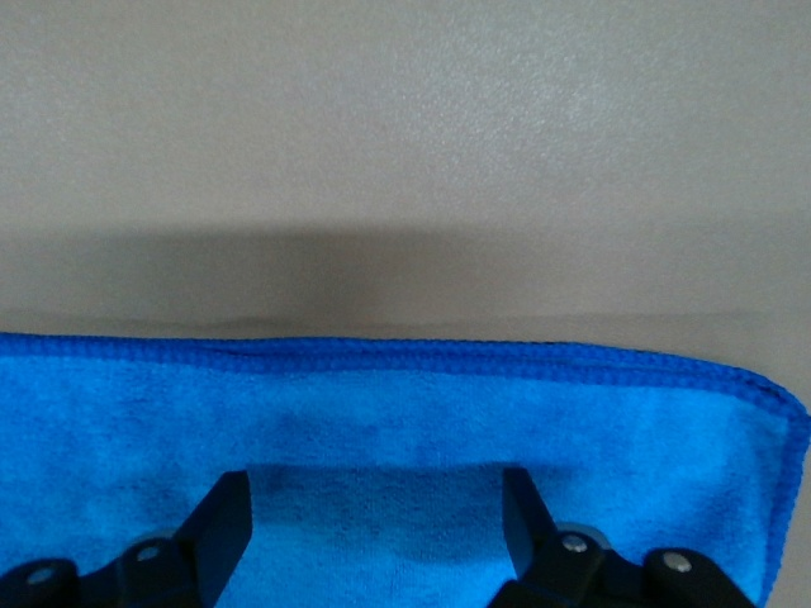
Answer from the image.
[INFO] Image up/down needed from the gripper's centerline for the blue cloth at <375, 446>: up
